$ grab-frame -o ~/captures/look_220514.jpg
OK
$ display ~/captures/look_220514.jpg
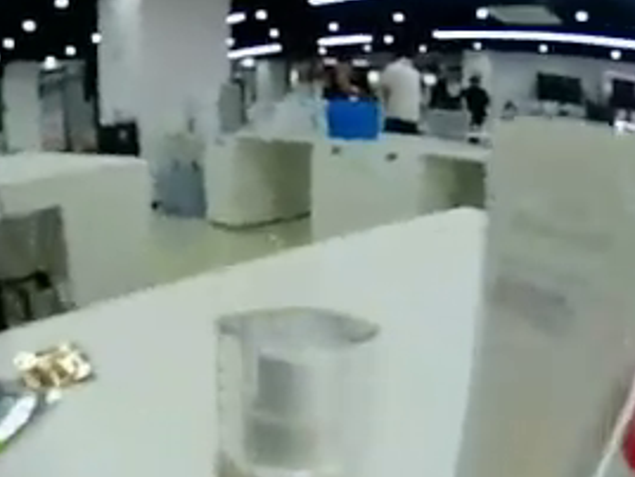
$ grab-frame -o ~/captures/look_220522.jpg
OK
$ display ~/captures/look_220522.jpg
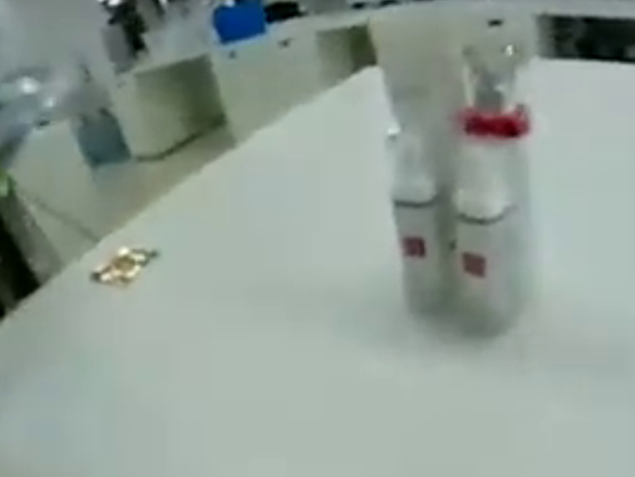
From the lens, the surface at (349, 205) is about 0.499 meters away.
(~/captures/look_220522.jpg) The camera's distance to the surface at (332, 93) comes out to 0.977 meters.
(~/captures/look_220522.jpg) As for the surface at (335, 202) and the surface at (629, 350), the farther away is the surface at (335, 202).
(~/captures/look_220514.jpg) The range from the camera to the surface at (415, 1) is 5.454 meters.
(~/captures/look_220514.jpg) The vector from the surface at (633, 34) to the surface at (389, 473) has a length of 6.130 meters.
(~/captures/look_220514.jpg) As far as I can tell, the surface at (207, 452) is 0.260 meters from the camera.
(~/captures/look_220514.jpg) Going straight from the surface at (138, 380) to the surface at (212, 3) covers 4.675 meters.
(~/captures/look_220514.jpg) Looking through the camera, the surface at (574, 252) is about 0.105 meters away.
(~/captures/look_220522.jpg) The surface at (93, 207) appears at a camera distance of 2.077 meters.
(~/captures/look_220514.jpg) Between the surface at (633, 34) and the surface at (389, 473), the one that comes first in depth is the surface at (389, 473).
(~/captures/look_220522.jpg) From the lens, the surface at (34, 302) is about 0.487 meters away.
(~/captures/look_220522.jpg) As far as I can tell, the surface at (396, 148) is 0.291 meters from the camera.
